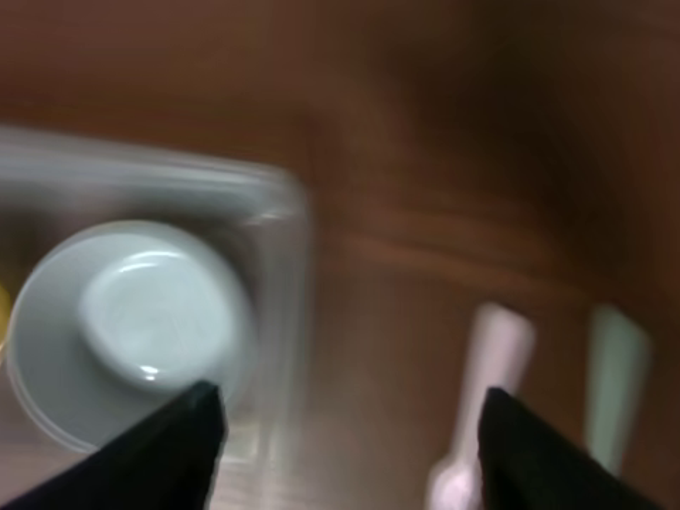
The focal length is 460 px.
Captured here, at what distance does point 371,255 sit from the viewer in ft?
1.010

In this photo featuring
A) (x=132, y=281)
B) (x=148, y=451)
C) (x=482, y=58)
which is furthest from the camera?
(x=482, y=58)

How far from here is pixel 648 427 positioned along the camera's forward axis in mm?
315

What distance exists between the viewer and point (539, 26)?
318 mm

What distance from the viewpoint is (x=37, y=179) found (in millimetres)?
295

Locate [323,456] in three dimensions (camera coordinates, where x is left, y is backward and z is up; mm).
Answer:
(11, -303, -133)

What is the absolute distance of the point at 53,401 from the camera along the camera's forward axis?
0.290 metres

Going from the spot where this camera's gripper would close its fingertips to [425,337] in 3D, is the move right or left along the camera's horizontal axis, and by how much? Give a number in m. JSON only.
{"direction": "right", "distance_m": 0.057}

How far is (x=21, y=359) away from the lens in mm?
283

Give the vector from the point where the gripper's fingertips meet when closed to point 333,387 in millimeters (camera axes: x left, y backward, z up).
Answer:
(5, -209, -53)

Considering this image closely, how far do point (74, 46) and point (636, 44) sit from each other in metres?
0.386

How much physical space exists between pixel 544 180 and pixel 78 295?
318 mm

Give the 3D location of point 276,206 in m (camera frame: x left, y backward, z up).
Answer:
(0.041, -0.305, 0.032)

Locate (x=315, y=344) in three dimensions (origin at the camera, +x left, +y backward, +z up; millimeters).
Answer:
(16, -304, -59)

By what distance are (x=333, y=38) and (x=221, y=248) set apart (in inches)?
6.28

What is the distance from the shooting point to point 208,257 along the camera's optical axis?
0.299m

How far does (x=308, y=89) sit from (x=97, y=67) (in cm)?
13.8

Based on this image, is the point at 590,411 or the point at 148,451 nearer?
the point at 148,451

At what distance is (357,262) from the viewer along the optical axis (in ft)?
1.008

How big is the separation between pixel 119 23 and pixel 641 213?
1.241 feet

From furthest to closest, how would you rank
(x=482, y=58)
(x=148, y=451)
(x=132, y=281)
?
(x=482, y=58), (x=132, y=281), (x=148, y=451)

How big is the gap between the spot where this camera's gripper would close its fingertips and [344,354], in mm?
213

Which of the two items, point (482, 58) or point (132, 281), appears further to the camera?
point (482, 58)

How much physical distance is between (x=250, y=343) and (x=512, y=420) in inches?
9.42

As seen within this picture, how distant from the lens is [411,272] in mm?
309

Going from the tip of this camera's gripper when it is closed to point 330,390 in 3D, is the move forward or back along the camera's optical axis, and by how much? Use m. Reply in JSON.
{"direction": "forward", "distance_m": 0.209}
